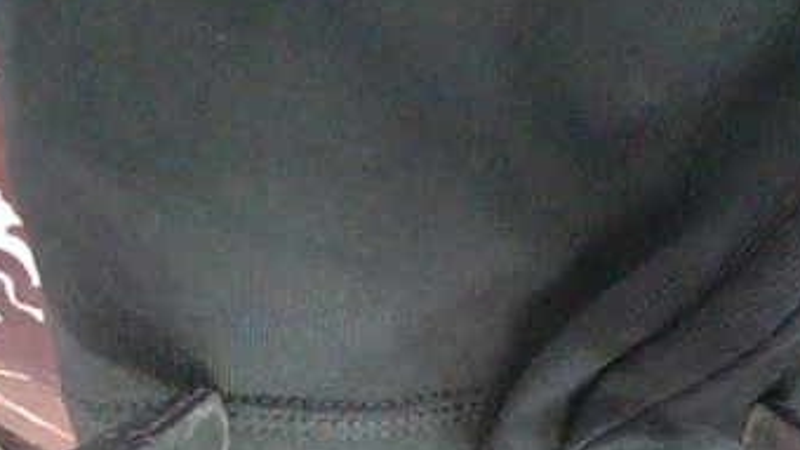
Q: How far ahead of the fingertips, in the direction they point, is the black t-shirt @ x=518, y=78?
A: Around 0.9 cm forward.
